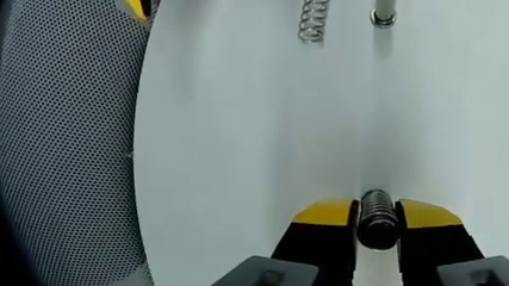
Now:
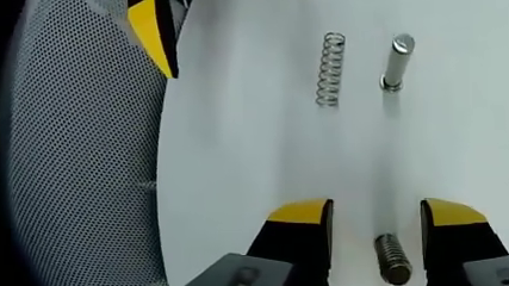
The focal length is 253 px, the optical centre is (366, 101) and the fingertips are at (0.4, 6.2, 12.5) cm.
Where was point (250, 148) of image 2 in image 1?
[227, 93]
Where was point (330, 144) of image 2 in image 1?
[314, 84]
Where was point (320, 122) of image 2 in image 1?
[303, 58]
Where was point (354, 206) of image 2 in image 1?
[340, 160]
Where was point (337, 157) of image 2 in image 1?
[322, 99]
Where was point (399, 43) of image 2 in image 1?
out of view
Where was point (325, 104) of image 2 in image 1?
[308, 40]
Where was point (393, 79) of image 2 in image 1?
[385, 10]
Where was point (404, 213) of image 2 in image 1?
[398, 170]
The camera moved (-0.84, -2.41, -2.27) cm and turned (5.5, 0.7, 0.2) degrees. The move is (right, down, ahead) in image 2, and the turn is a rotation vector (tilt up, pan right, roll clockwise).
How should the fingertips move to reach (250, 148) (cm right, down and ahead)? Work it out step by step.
In image 1: (227, 93)
Lens distortion: too large to triangulate
Estimated depth ≈ 16.5 cm
Right of the camera ≈ -8.2 cm
Down from the camera ≈ 3.4 cm
From the fingertips = (right, down, depth) - fingertips = (-8.2, 3.4, 16.5) - (0.4, 6.2, 12.5) = (-8.6, -2.8, 4.0) cm
Would closing now pinch that exact spot? no
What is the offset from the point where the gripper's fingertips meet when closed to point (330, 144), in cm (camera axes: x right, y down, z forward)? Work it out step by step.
In image 1: (314, 84)
Lens distortion: small
Without the rotation = (314, 84) rotated by (-5.5, -0.7, -0.2) degrees = (311, 108)
Shift in y = 108 - 144 = -36 px
Pixels from centre = 108 - 101 = 7 px
Depth = (focal length * move down - pixels from centre * move ahead) / shift = (253 * (-2.41) - 7 * (-2.27)) / (-36) = (-609.73 - (-15.89)) / (-36) = -593.84 / (-36) = 16.5 cm
Right of the camera = (x - centre x) * depth / focal length = (330 - 366) * 16.5 / 253 = -2.3 cm
Down from the camera = (y - centre y) * depth / focal length = (144 - 101) * 16.5 / 253 = 2.8 cm
From the fingertips = (right, down, depth) - fingertips = (-2.3, 2.8, 16.5) - (0.4, 6.2, 12.5) = (-2.7, -3.4, 4.0) cm
Would closing now pinch that exact spot? no
